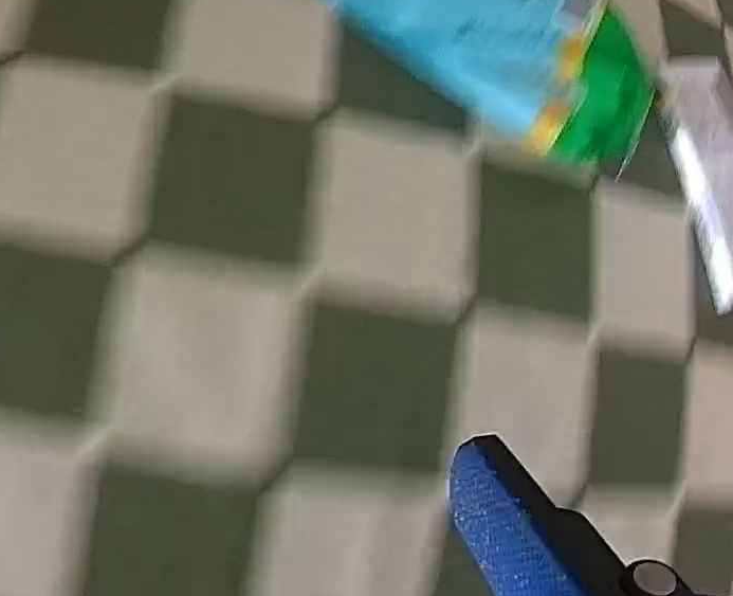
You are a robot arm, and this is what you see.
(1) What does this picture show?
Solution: A blue and black gripper finger is over a green and off-white checked surface, with a shiny blue and green item and part of a pale object near the top right.
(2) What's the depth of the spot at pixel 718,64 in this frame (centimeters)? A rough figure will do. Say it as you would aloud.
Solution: forty-two centimetres
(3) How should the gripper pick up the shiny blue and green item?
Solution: Grip it gently near the middle so it isn't crushed or torn.
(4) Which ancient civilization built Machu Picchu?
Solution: The Inca
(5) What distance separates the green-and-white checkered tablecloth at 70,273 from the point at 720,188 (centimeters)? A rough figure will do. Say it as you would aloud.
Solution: thirty-nine centimetres
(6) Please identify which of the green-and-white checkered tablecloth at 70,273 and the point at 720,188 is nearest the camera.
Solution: the green-and-white checkered tablecloth
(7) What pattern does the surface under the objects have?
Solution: A checkered pattern
